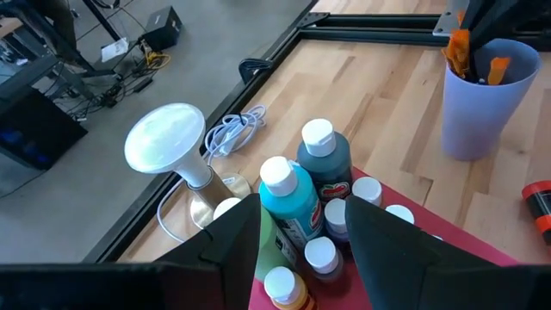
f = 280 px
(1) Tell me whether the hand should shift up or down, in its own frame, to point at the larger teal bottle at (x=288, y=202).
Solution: down
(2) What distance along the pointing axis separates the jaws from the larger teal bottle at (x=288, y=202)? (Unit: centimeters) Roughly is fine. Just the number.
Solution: 11
